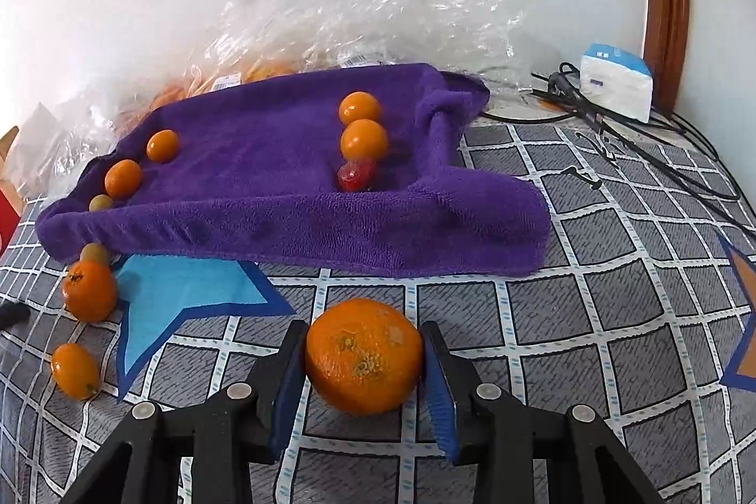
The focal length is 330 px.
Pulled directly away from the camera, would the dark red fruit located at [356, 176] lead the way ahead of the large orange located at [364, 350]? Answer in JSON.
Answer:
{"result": "yes"}
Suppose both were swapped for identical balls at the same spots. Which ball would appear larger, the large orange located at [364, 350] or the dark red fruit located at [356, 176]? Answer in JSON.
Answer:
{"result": "the large orange"}
